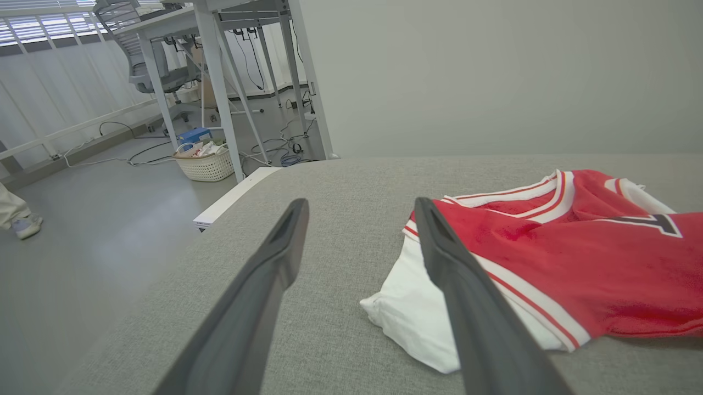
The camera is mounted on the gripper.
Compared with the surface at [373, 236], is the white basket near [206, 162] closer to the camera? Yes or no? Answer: No.
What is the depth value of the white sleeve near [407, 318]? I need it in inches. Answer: 7.9 in.
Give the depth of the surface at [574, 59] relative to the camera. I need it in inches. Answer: 19.4 in.
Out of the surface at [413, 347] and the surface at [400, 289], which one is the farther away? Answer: The surface at [400, 289].
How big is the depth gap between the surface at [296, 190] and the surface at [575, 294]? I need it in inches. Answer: 9.8 in.
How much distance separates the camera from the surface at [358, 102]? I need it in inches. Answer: 27.7 in.
